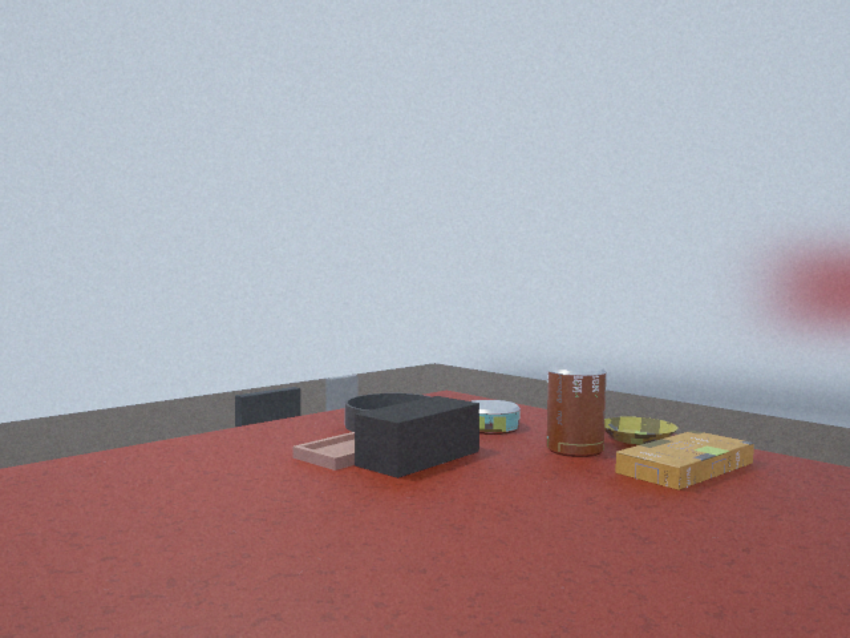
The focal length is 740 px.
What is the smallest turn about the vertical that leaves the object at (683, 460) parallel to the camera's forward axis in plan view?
50°.
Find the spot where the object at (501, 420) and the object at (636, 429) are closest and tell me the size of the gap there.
11.4 cm.
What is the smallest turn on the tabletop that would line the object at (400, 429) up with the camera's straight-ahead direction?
41°.
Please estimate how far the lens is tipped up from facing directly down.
85°.
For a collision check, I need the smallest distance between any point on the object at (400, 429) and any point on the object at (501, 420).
7.4 cm.
